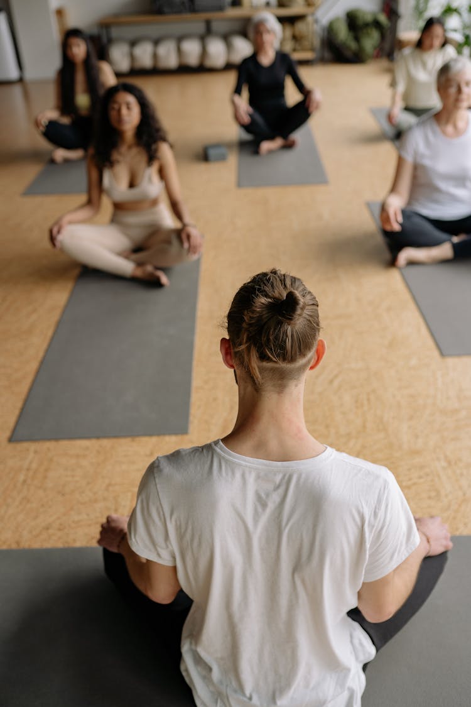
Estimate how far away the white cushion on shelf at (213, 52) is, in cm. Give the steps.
Opposite edges: (215, 35), (215, 69)
Actual size ~ 39.0 cm
Size in the image = 69 - 35 = 34 px
Focal length ~ 640 px
Distance = focal length * actual size / size in the image = 640 * 39.0 / 34 = 734.1 cm
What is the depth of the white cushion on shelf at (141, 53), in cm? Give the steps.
Opposite edges: (142, 39), (142, 70)
Actual size ~ 34.7 cm
Size in the image = 70 - 39 = 31 px
Distance = focal length * actual size / size in the image = 640 * 34.7 / 31 = 716.4 cm
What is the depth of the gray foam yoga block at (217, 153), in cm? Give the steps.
Opposite edges: (203, 153), (228, 153)
Actual size ~ 19.0 cm
Size in the image = 228 - 203 = 25 px
Distance = focal length * actual size / size in the image = 640 * 19.0 / 25 = 486.4 cm
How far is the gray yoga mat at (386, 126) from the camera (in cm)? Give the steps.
Opposite edges: (375, 107), (396, 145)
Actual size ~ 36.6 cm
Size in the image = sqrt((396 - 375)**2 + (145 - 107)**2) = 43 px
Distance = focal length * actual size / size in the image = 640 * 36.6 / 43 = 544.7 cm
